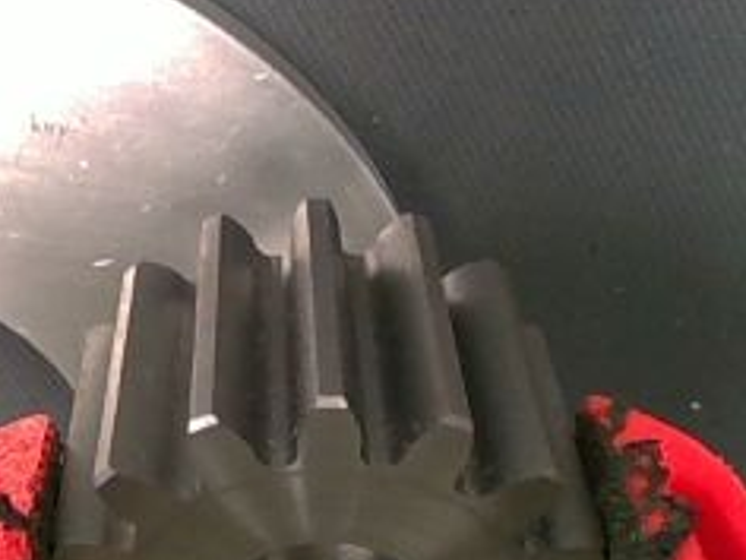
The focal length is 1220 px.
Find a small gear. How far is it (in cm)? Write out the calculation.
Location: (327, 501)
Edge pixels: (67, 487), (583, 487)
Apparent size = 583 - 67 = 516 px
Actual size ≈ 3.6 cm
Depth = focal length × actual size / apparent size = 1220 × 3.6 / 516 = 8.5 cm
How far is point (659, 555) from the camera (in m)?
0.076
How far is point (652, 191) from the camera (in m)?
0.144
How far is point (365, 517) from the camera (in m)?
0.083
